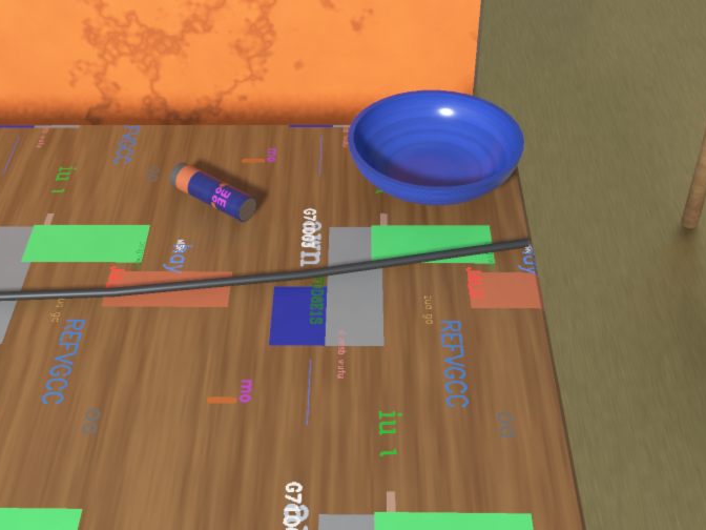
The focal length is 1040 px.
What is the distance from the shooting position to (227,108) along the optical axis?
0.91m

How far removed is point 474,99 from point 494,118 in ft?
0.05

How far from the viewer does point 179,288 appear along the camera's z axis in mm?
497

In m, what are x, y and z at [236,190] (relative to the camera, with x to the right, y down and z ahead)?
(-0.060, -0.038, 0.536)

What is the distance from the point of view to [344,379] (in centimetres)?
45.8

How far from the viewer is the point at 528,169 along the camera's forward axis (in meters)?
1.89

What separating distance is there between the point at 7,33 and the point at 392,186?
0.48 meters

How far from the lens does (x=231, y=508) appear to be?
40.7 centimetres

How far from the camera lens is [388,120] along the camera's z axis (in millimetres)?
582

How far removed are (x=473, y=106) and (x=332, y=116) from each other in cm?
34.8

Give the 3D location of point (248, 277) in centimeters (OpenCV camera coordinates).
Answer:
(-5.1, 0.6, 50.1)

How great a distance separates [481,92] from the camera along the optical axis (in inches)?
81.98

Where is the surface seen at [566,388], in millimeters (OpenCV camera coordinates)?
(306, 177, 1495)

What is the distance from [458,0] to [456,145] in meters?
0.30

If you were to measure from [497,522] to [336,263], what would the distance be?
16.4 centimetres

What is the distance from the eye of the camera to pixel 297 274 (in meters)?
0.50

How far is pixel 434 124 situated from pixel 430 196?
0.08 metres

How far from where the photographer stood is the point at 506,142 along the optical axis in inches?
22.21
